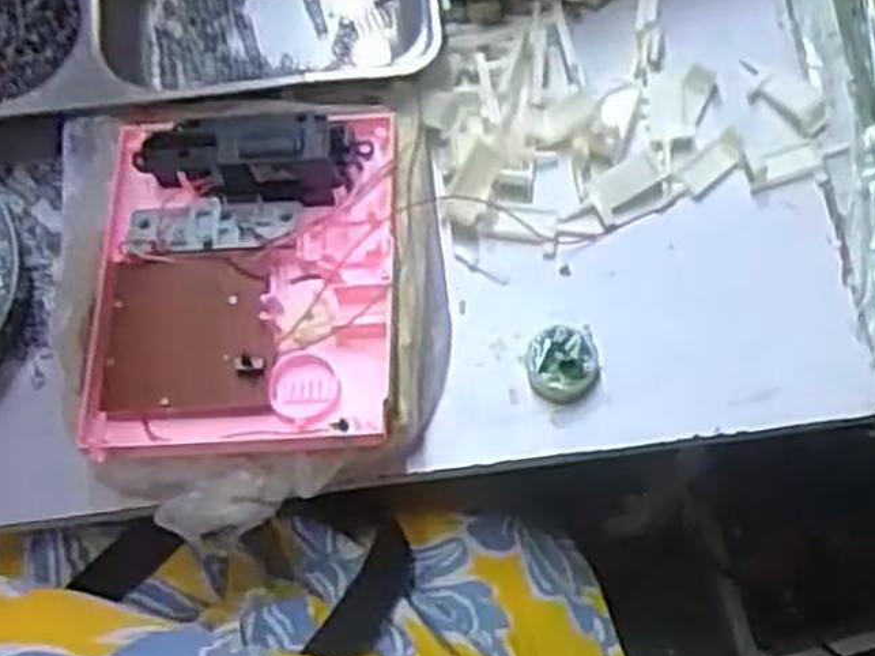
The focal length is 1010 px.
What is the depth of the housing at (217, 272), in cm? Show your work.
Opposite edges: (213, 117), (211, 453)
True size ≈ 14.9 cm
Size in the image = √((213 − 211)² + (453 − 117)²) = 336 px
Depth = focal length × true size / size in the image = 1010 × 14.9 / 336 = 44.8 cm
